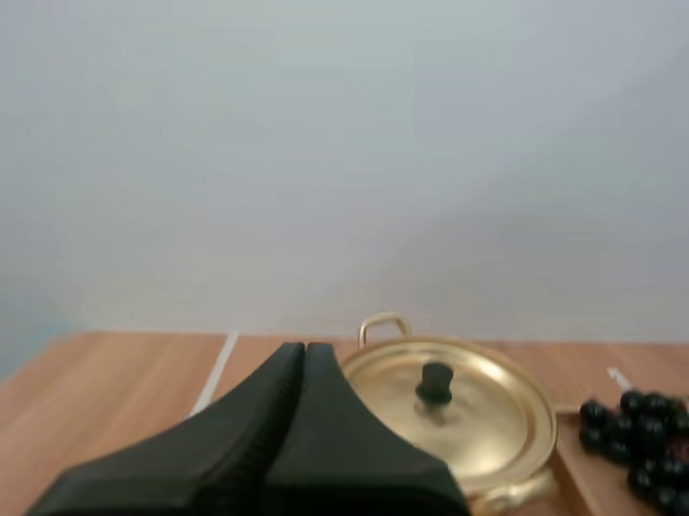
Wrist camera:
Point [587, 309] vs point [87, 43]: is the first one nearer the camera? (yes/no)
No
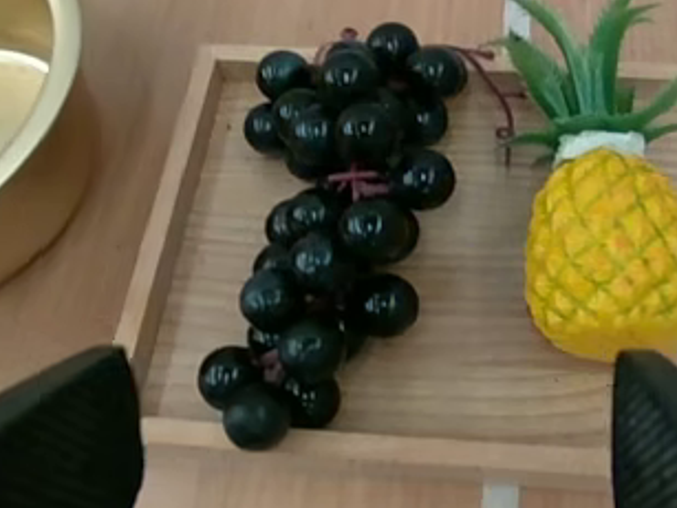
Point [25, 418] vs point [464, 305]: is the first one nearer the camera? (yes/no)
Yes
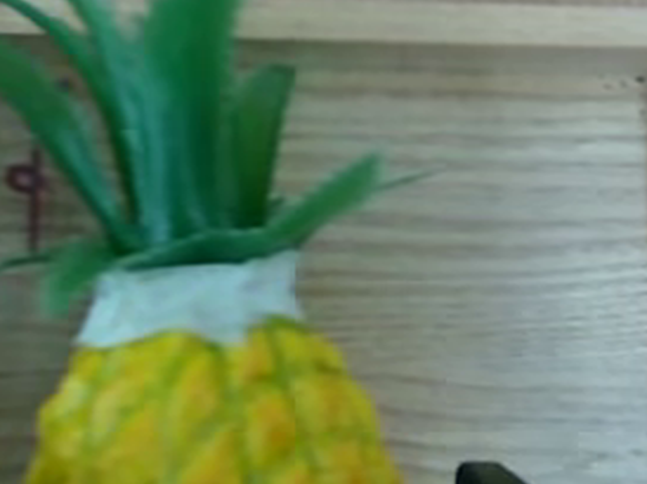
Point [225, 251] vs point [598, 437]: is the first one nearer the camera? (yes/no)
Yes
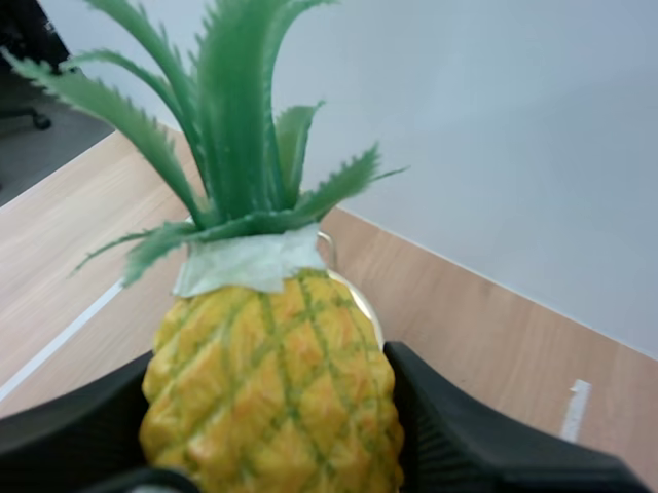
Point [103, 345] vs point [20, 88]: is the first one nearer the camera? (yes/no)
Yes
